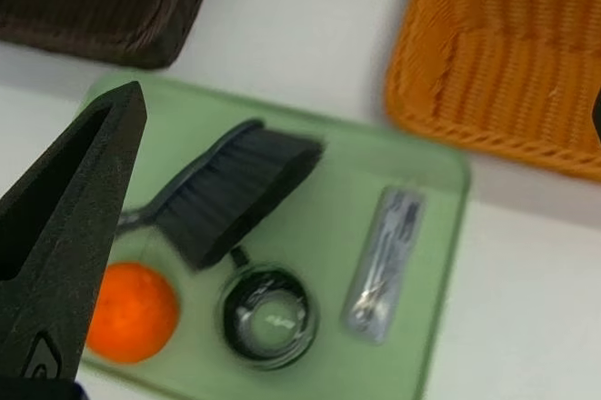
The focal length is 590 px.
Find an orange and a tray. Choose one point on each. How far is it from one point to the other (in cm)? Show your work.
Orange: pixel (135, 311), depth ~ 42.4 cm
Tray: pixel (342, 395), depth ~ 44.5 cm
Gap across the image ~ 16.5 cm
Depth gap = 44.5 - 42.4 = 2.1 cm
Straight-line distance = sqrt(gap across the image**2 + depth gap**2) = sqrt(16.5**2 + 2.1**2) = 16.6 cm
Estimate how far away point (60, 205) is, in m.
0.085
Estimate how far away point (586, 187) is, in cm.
50.4
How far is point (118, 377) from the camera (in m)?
0.468
